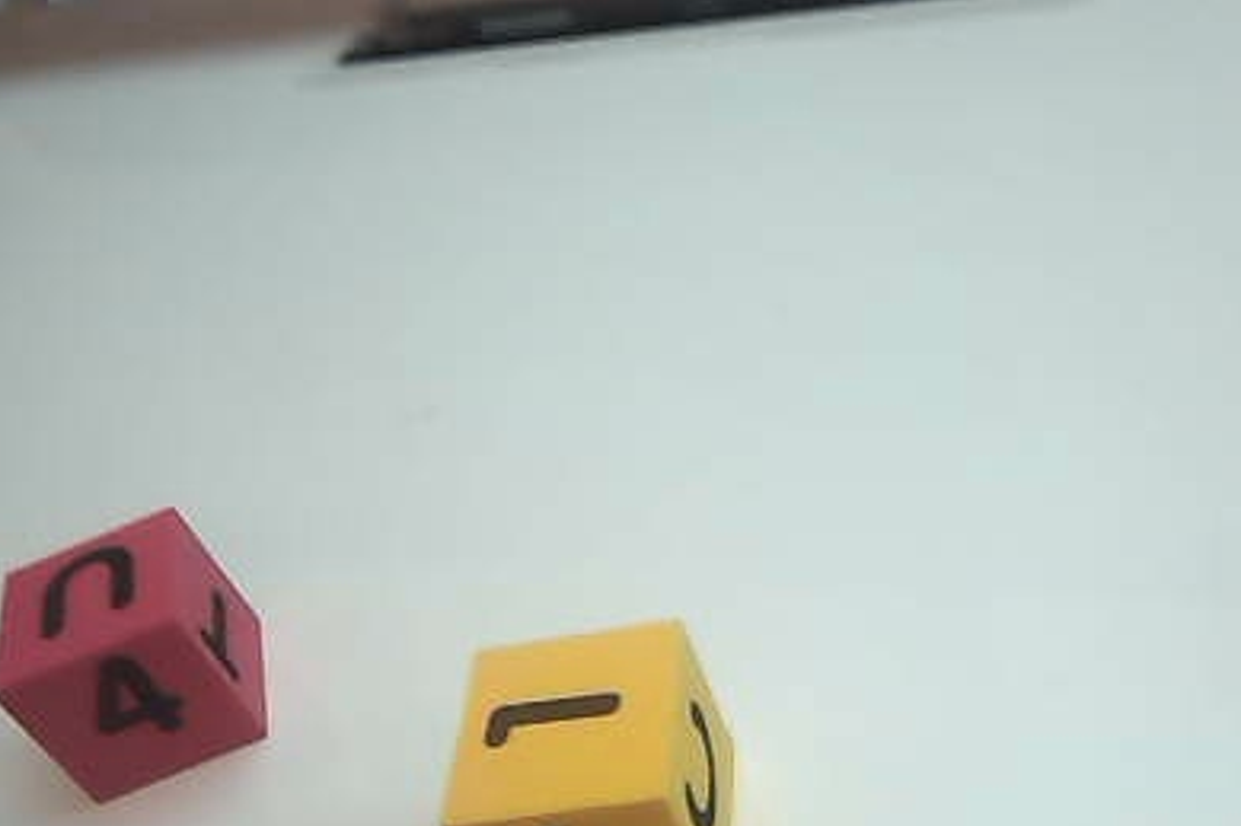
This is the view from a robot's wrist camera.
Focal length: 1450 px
Prompt: Taking depth into account, what's the distance between the yellow block at x=591, y=782 and the pink-red block at x=132, y=652?
1: 150 millimeters
2: 96 millimeters
Response: 1

Prompt: Estimate depth: the yellow block at x=591, y=782.
1: 1009 millimeters
2: 165 millimeters
3: 552 millimeters
4: 302 millimeters
Response: 4

Prompt: Tell me how wide the pink-red block at x=132, y=652 is.
1: 36 millimeters
2: 9 millimeters
3: 18 millimeters
4: 72 millimeters
Response: 4

Prompt: How far away from the viewer does the pink-red block at x=132, y=652 sit?
1: 1506 millimeters
2: 190 millimeters
3: 378 millimeters
4: 755 millimeters
Response: 3

